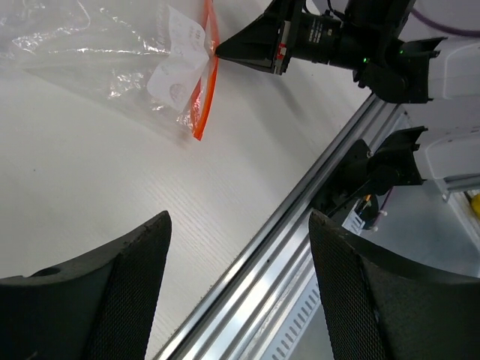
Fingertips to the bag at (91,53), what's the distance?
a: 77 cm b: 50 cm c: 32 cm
c
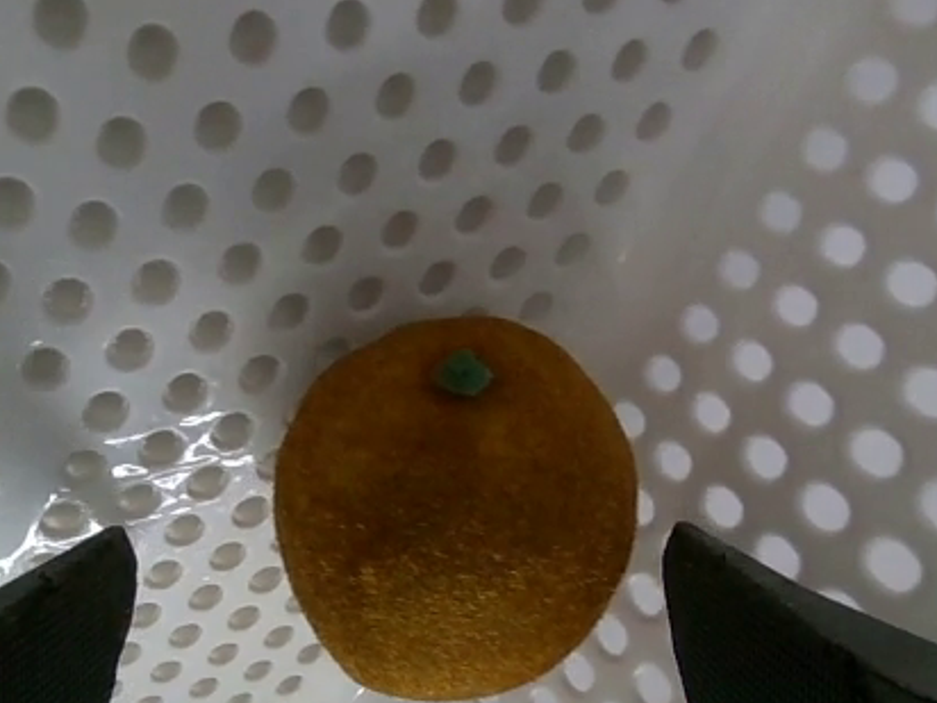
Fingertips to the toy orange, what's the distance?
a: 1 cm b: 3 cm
b
